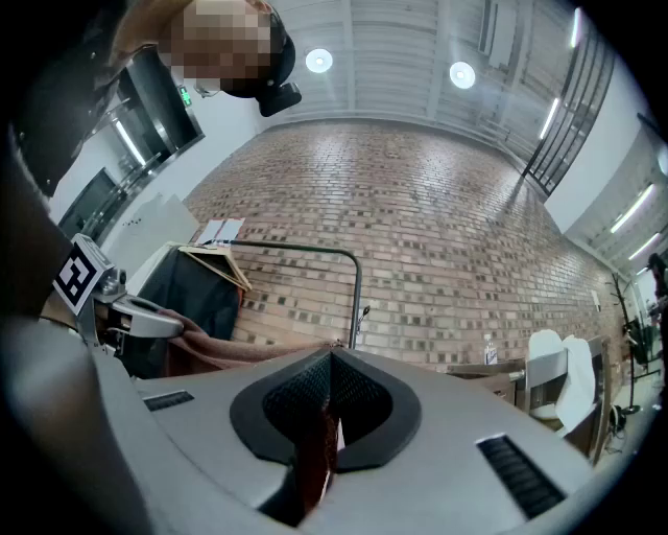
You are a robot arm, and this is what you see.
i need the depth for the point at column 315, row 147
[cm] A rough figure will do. 187 cm
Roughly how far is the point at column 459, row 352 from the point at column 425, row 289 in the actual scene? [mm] 399 mm
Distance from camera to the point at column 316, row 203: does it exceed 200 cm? No
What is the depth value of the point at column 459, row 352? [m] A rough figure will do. 0.64 m
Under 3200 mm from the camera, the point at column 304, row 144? Yes
